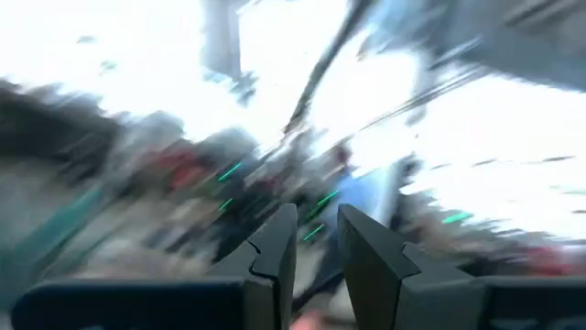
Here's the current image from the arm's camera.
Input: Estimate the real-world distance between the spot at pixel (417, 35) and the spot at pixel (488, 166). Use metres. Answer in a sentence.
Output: In the real scene, the spot at pixel (417, 35) and the spot at pixel (488, 166) are separated by 1.49 metres, point to point.
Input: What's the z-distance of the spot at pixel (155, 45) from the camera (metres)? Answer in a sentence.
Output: The distance between the lens and the spot at pixel (155, 45) is 2.78 metres.
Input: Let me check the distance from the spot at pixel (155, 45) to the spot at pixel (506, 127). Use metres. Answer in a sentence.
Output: The Euclidean distance from the spot at pixel (155, 45) to the spot at pixel (506, 127) measures 3.46 metres.
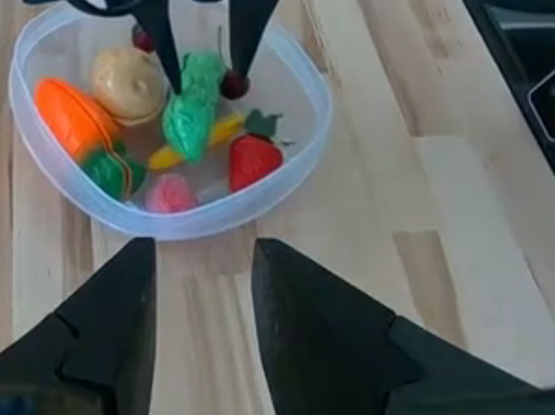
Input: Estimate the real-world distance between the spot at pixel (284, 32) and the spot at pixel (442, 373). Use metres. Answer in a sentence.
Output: In the real scene, the spot at pixel (284, 32) and the spot at pixel (442, 373) are separated by 0.39 metres, point to point.
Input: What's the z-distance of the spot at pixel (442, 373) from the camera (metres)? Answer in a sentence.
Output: The distance between the lens and the spot at pixel (442, 373) is 0.07 metres.
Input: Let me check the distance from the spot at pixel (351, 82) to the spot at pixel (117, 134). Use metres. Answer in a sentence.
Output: The Euclidean distance from the spot at pixel (351, 82) to the spot at pixel (117, 134) measures 0.19 metres.
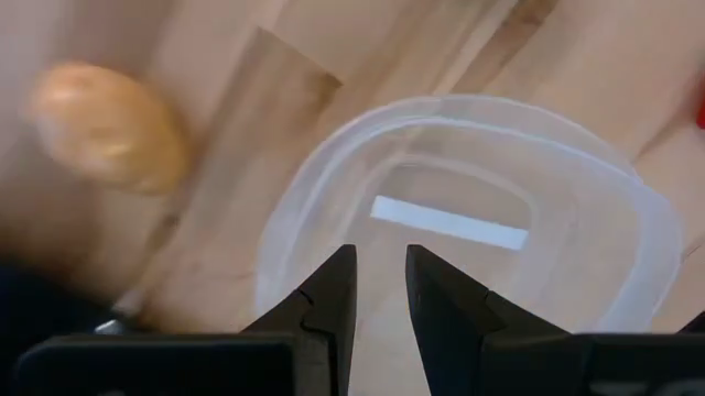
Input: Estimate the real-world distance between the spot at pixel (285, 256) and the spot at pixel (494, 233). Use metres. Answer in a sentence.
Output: In the real scene, the spot at pixel (285, 256) and the spot at pixel (494, 233) are separated by 0.12 metres, point to point.
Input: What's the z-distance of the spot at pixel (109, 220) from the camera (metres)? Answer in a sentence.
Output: The distance between the lens and the spot at pixel (109, 220) is 0.19 metres.
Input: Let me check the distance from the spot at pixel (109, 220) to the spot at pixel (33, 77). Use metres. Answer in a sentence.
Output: The Euclidean distance from the spot at pixel (109, 220) to the spot at pixel (33, 77) measures 0.07 metres.
